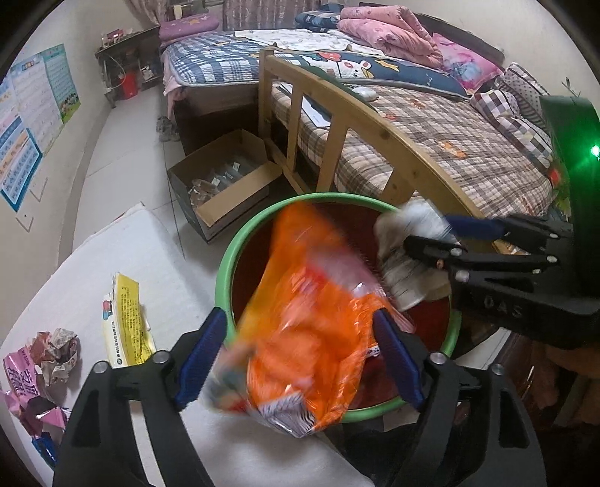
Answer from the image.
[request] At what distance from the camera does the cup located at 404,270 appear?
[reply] around 16.0 cm
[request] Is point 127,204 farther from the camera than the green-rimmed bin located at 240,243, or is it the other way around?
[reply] point 127,204
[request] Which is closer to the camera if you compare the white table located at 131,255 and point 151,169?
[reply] the white table located at 131,255
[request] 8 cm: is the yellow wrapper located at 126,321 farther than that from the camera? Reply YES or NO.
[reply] YES
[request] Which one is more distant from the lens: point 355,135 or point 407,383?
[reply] point 355,135
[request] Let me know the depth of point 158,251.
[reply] around 23.6 cm
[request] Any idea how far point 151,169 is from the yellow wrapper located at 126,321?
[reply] around 108.7 cm
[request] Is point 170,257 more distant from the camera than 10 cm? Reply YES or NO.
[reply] YES
